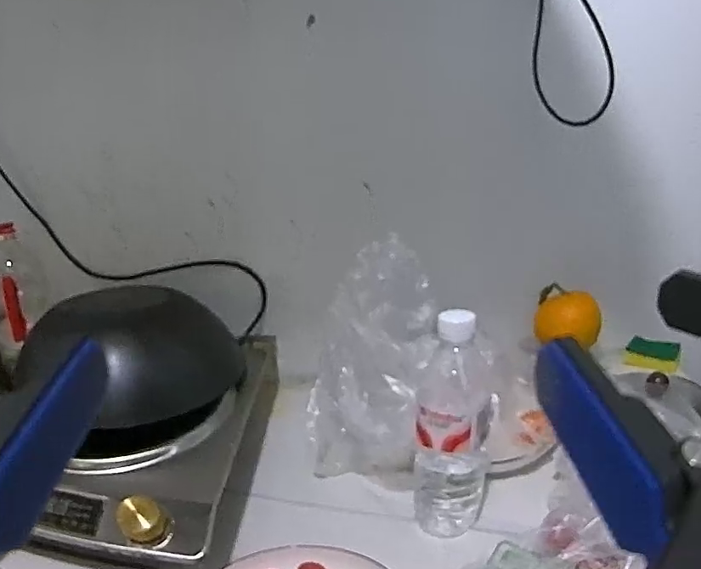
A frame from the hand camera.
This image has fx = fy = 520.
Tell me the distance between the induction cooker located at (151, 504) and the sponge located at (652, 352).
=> around 70.7 centimeters
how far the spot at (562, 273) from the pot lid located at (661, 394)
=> around 30.5 centimeters
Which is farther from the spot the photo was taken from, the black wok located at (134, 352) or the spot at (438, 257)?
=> the spot at (438, 257)
